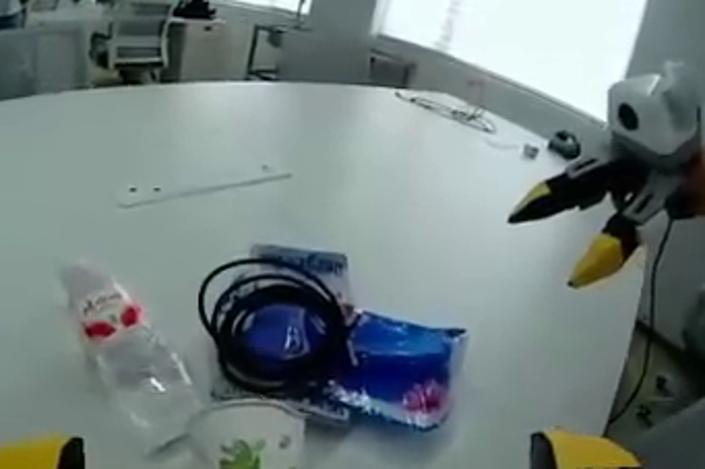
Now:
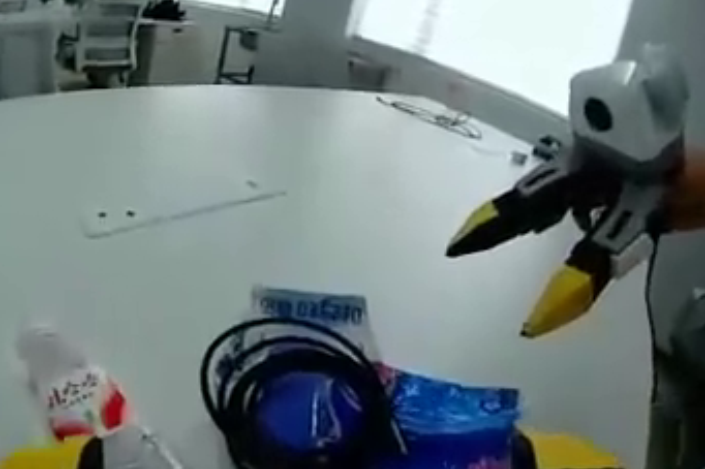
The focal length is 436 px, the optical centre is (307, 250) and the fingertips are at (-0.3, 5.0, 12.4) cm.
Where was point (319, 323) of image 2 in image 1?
[301, 269]
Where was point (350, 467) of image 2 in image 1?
[311, 375]
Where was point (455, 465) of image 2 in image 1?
[402, 384]
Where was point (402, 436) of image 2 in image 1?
[354, 353]
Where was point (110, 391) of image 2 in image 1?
[130, 304]
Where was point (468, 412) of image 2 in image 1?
[419, 344]
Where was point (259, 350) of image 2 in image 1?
[248, 283]
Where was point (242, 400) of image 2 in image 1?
[233, 321]
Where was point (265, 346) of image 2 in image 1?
[253, 280]
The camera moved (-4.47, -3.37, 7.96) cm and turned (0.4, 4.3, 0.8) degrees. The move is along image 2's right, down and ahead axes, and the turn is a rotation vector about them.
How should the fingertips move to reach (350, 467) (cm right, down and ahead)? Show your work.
Match in image 1: (311, 375)
Lens distortion: too large to triangulate
Estimated depth: about 22.5 cm
Right of the camera: about 2.4 cm
Down from the camera: about 12.4 cm
Offset = (right, down, depth) - fingertips = (2.4, 12.4, 22.5) - (-0.3, 5.0, 12.4) = (2.7, 7.4, 10.1) cm
Between the fingers? no
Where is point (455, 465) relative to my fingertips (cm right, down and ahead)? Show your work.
Match in image 1: (402, 384)
Lens distortion: too large to triangulate
Estimated depth: about 24.4 cm
Right of the camera: about 9.5 cm
Down from the camera: about 13.9 cm
Offset = (right, down, depth) - fingertips = (9.5, 13.9, 24.4) - (-0.3, 5.0, 12.4) = (9.8, 8.9, 12.0) cm
Between the fingers? no
